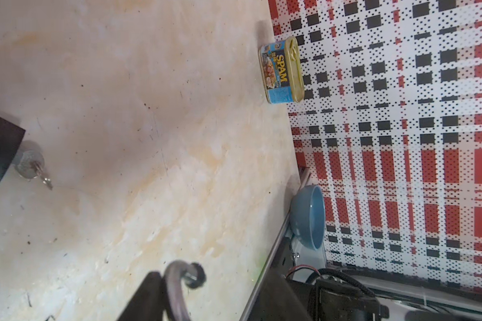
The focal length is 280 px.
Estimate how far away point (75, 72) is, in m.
0.195
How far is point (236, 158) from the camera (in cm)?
38.0
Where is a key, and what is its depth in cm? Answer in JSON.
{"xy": [30, 165], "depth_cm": 16.3}
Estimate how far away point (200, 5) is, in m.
0.325
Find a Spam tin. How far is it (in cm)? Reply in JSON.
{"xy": [280, 71], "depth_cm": 44.8}
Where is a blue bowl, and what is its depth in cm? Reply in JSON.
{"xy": [308, 216], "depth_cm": 50.0}
